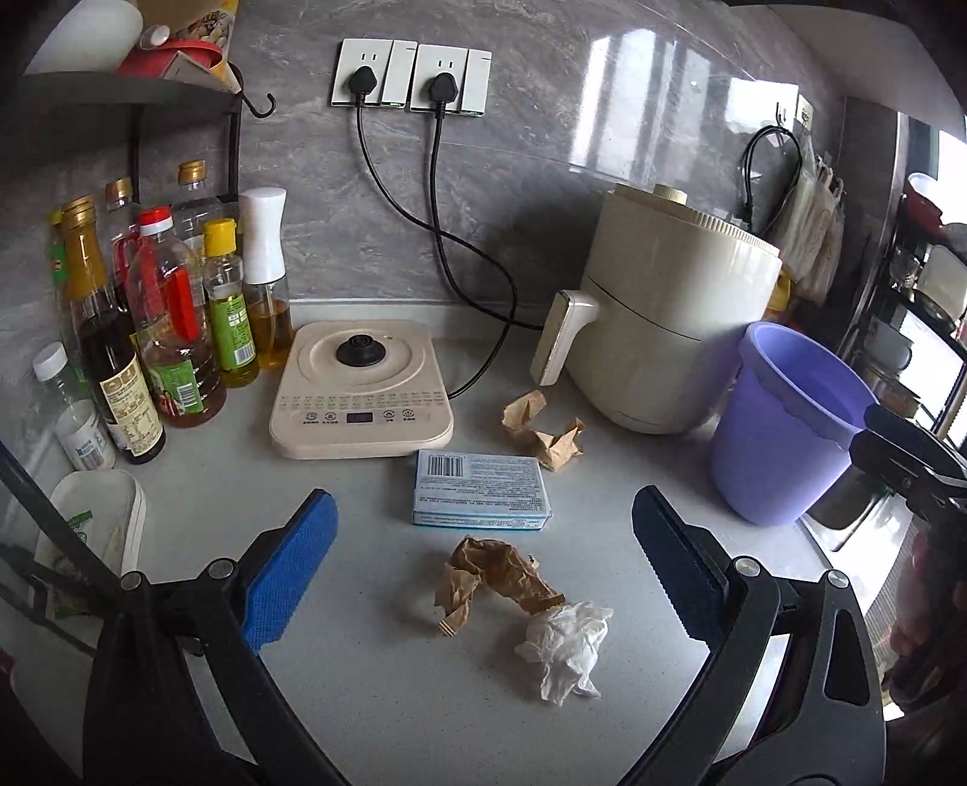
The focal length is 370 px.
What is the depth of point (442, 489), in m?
0.280
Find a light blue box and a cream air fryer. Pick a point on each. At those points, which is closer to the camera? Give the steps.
Light blue box: pixel (480, 490), depth: about 28.5 cm
Cream air fryer: pixel (671, 314), depth: about 31.9 cm
Compare the depths: 28.5 < 31.9
Closer: light blue box
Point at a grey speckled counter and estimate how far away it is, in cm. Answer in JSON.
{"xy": [375, 678], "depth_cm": 16.9}
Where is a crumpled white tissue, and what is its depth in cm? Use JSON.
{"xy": [565, 643], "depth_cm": 18.7}
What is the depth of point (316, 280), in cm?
43.3
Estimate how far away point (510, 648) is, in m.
0.202
